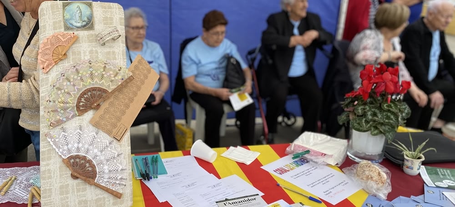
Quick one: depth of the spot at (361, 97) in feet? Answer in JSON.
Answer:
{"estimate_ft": 6.3}
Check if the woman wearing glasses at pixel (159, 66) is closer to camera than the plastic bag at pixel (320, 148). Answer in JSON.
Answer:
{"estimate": false}
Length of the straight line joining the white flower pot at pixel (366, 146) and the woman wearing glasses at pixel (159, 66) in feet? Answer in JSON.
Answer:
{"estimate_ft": 5.6}
